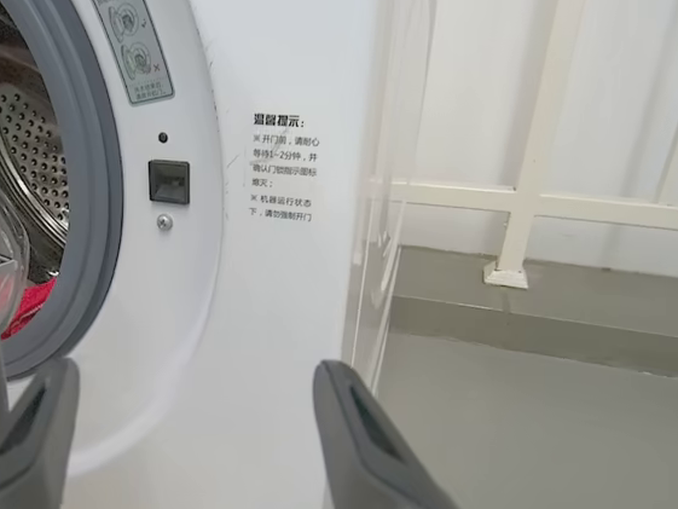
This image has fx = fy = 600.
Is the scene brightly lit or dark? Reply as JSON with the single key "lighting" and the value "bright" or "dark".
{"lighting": "bright"}

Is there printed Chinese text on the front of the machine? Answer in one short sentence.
Yes, there is printed Chinese text on the front of the machine.

Depth of the white washing machine near (250, 330) from the viewer, in cm? No need to be exact. Don't use digits.
thirty centimetres

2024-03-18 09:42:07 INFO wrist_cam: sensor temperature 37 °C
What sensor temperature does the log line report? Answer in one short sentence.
The log line reports a sensor temperature of 37 °C.

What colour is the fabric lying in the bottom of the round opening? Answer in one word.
Red

